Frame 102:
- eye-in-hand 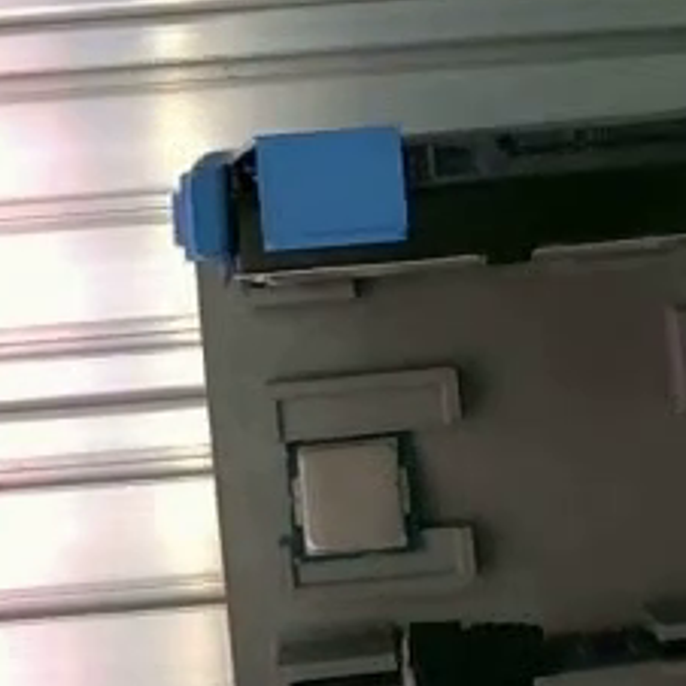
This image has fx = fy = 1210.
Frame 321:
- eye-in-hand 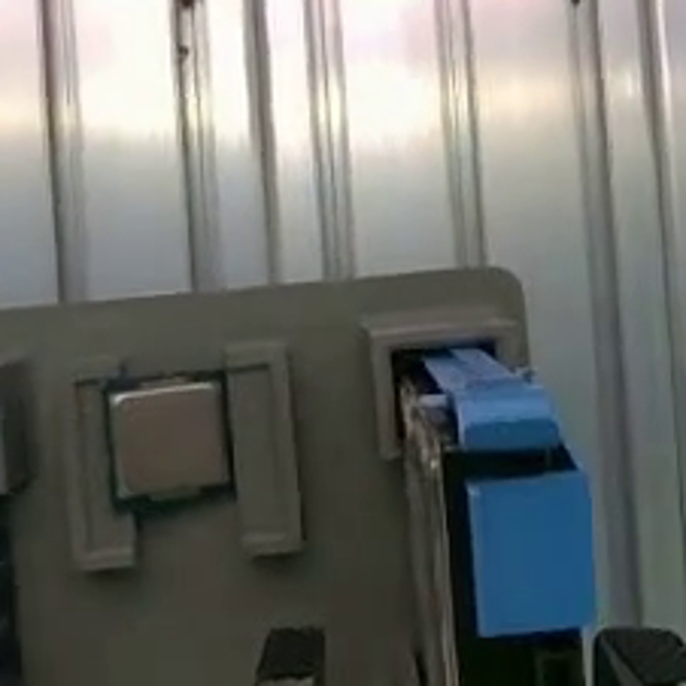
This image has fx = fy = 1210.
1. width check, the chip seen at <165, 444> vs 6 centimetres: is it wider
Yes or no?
no
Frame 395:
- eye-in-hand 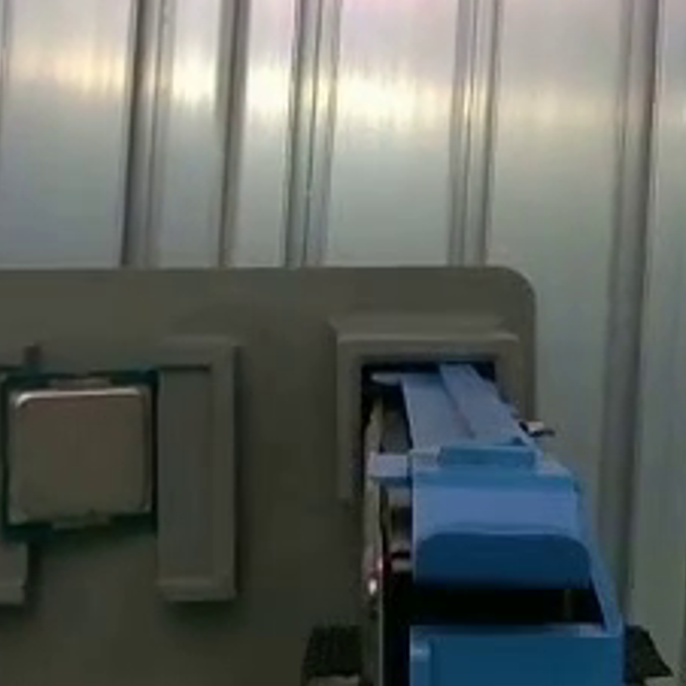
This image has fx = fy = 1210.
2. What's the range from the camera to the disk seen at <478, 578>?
11.8 centimetres
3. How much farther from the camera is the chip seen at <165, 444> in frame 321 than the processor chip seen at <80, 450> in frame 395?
6.7 centimetres
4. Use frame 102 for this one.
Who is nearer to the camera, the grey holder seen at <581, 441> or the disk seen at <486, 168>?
the disk
